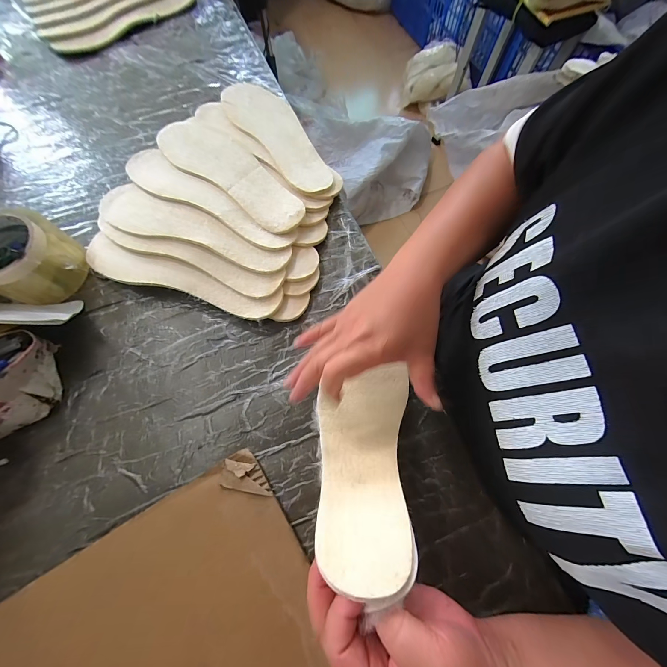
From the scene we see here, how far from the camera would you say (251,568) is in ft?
0.96

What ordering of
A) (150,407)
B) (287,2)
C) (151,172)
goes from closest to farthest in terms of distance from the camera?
(150,407) < (151,172) < (287,2)

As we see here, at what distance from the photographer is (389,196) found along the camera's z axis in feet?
4.48

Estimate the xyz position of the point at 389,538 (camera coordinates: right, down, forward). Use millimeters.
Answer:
(39, 140, 204)

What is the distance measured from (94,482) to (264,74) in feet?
2.16

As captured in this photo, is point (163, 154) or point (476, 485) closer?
point (476, 485)

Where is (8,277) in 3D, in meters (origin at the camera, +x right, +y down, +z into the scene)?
(-0.352, -0.061, 0.323)

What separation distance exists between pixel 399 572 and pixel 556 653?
13.0 centimetres

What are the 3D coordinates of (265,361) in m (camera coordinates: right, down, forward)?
(-0.083, 0.034, 0.364)

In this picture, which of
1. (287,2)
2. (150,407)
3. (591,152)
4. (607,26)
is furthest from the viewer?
(287,2)

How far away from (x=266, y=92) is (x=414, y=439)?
0.57 m

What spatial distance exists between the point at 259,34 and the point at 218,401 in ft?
6.26

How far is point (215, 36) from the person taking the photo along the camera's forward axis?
0.54m

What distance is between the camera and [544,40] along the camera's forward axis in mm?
978

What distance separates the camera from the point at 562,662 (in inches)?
7.72

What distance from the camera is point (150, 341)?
371 mm

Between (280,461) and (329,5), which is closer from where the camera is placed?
(280,461)

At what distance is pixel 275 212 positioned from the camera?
393mm

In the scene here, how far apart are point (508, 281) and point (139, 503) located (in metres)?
0.41

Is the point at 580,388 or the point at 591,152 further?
the point at 591,152

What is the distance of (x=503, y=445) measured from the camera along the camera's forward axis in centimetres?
22.1

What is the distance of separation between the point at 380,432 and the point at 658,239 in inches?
9.48

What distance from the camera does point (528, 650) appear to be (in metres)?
0.20
